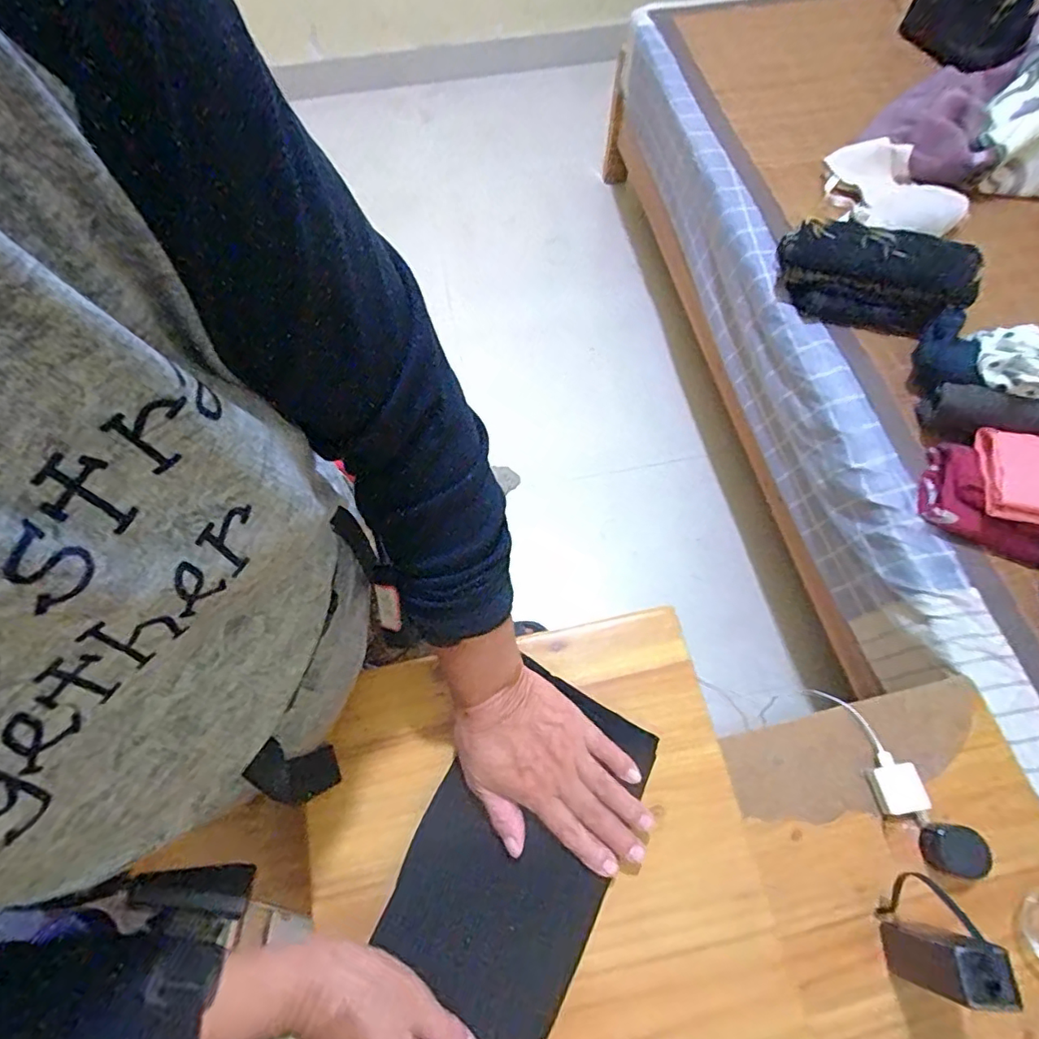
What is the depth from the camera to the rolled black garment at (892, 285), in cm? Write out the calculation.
Opposite edges: (775, 258), (979, 293)
Physical size across the view ≈ 37.0 cm
Apparent size = √((979 − 775)² + (293 − 258)²) = 207 px
Focal length ≈ 560 px
Depth = focal length × physical size ÷ apparent size = 560 × 37.0 ÷ 207 = 100.1 cm
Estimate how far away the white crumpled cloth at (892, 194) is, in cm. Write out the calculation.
Opposite edges: (824, 181), (969, 203)
Physical size across the view ≈ 29.6 cm
Apparent size = √((969 − 824)² + (203 − 181)²) = 147 px
Depth = focal length × physical size ÷ apparent size = 560 × 29.6 ÷ 147 = 112.8 cm
